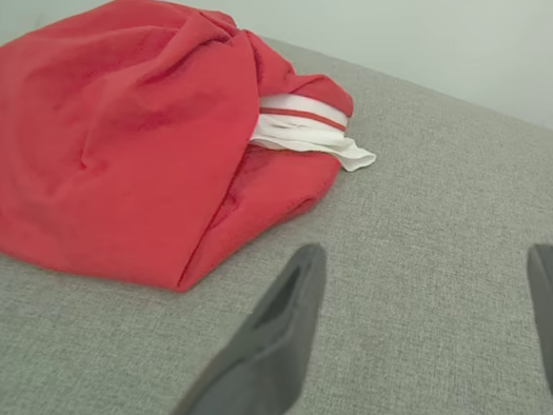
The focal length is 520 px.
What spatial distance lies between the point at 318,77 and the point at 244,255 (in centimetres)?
11.5

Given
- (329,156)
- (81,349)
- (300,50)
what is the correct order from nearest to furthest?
(81,349) → (329,156) → (300,50)

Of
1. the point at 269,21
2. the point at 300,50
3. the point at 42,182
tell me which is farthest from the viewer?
the point at 269,21

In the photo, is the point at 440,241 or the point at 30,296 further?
the point at 440,241

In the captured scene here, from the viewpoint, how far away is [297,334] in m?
0.09

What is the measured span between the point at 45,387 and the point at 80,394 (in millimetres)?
12

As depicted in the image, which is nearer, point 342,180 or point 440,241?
point 440,241

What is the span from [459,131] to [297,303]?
311 millimetres

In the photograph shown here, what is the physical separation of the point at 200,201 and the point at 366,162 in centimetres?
10.9

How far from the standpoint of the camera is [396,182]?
0.29 meters

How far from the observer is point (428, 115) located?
37.4 cm

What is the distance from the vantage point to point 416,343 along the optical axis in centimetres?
21.3

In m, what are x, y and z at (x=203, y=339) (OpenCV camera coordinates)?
(-0.027, 0.051, 0.214)

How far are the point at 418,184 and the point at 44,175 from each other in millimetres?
182

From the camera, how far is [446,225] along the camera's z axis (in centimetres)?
26.8

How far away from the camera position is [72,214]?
228mm

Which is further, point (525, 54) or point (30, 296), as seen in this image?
point (525, 54)

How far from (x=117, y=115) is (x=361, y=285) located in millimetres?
128

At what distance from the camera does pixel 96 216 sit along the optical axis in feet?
0.75

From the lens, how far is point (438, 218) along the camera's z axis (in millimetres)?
272

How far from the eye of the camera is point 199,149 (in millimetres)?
245

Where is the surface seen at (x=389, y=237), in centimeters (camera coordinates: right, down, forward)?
(5.6, 1.5, 25.8)

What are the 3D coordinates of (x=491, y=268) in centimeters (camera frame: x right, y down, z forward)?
(10.8, 3.1, 24.7)
